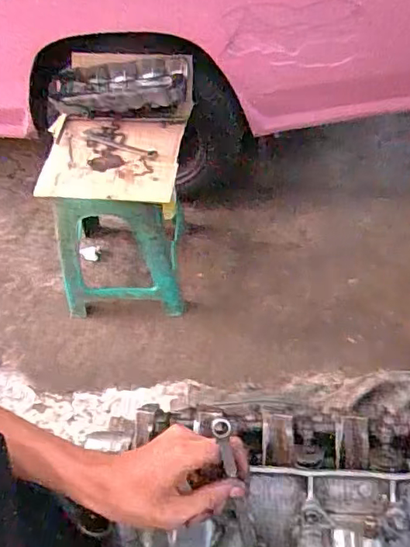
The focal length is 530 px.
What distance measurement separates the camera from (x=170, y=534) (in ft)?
1.55

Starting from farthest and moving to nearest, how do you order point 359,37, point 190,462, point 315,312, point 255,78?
point 315,312, point 255,78, point 359,37, point 190,462

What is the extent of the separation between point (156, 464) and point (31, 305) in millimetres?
1200

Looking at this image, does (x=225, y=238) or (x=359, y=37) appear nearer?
(x=359, y=37)

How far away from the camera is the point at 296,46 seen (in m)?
1.17

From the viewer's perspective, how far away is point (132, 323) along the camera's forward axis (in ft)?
4.96

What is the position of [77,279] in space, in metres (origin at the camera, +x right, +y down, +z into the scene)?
(-0.351, 0.019, 1.428)

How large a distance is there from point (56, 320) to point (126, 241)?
321 millimetres

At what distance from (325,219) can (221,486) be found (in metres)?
1.29

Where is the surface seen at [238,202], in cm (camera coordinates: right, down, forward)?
(10.0, -21.7, 165.1)

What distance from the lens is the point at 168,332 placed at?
150.9 centimetres

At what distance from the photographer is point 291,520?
50.1 cm

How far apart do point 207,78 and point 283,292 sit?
610 mm

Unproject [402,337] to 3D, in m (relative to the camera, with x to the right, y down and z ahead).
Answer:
(0.530, 0.173, 1.454)

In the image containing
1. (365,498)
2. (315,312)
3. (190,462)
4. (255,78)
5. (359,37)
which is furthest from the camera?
(315,312)

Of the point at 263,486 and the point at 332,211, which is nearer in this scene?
the point at 263,486

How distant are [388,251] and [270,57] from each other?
2.291 ft

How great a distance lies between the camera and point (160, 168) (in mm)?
1154

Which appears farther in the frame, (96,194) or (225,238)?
(225,238)

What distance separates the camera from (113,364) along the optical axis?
1469mm

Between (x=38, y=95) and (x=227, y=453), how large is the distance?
47.41 inches

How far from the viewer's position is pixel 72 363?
57.68 inches

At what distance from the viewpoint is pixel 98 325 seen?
1.50 metres
